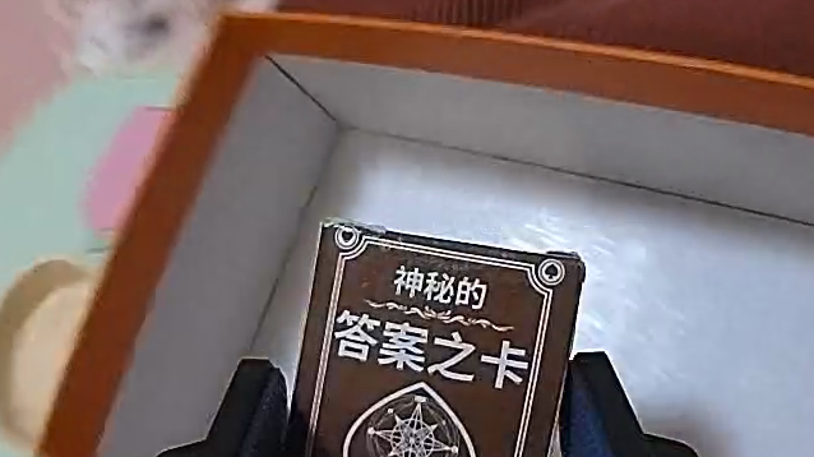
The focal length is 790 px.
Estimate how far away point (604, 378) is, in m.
0.109
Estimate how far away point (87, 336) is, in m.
0.178
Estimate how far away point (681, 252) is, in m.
0.196
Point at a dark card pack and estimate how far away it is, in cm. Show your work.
Location: (431, 347)
Edge pixels: (296, 389), (551, 435)
Size in the image = √((551 - 296)² + (435 - 389)²) = 259 px
Real size ≈ 4.0 cm
Distance = focal length · real size / size in the image = 790 · 4.0 / 259 = 12.2 cm
